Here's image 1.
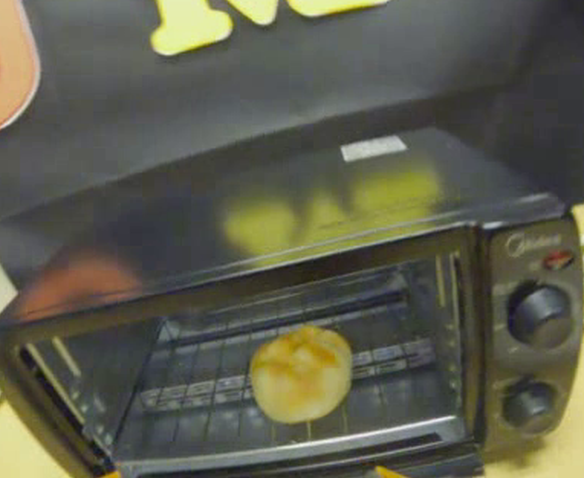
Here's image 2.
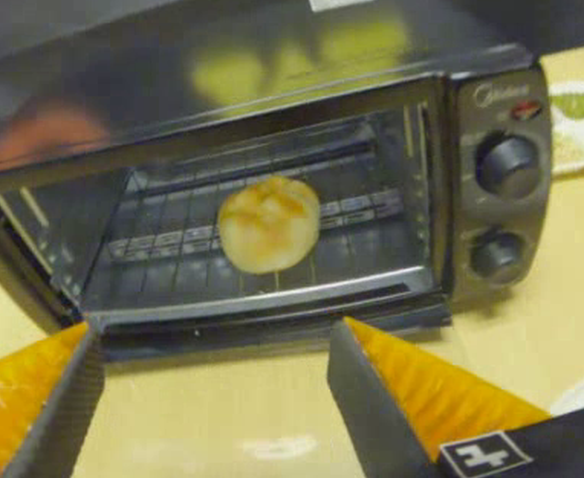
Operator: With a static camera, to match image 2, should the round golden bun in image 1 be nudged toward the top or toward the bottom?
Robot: toward the top
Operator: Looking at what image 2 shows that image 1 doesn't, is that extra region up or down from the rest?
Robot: down
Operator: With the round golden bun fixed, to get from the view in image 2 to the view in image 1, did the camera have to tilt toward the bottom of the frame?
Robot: no
